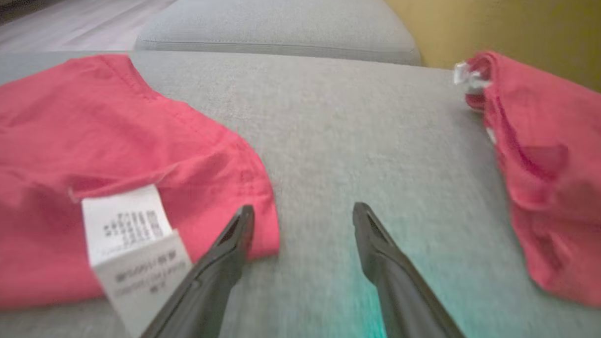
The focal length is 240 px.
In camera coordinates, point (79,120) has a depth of 136 millimetres.
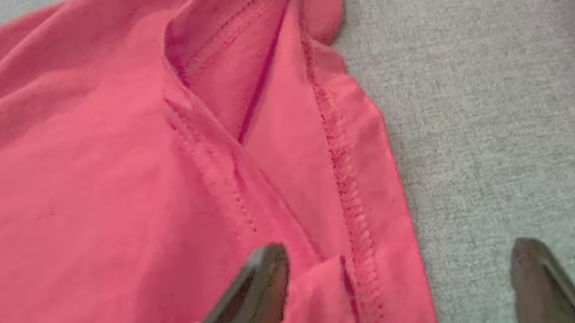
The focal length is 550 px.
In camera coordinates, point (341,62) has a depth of 172 millimetres.
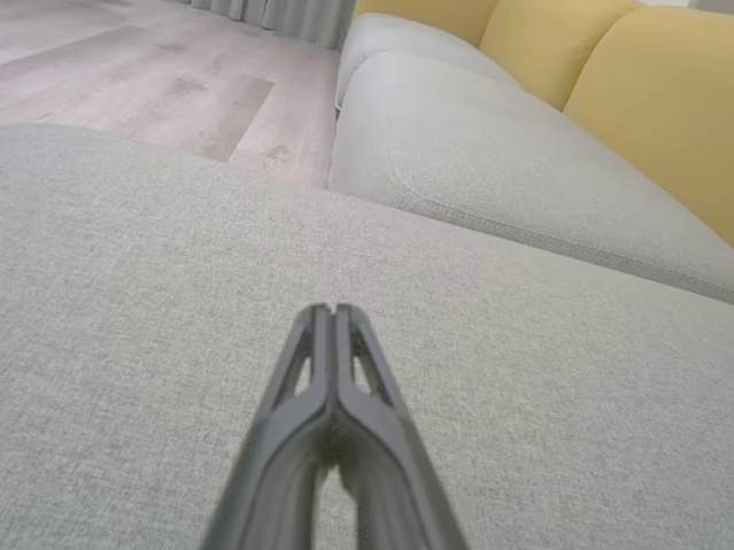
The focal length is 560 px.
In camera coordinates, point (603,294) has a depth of 424 millimetres.
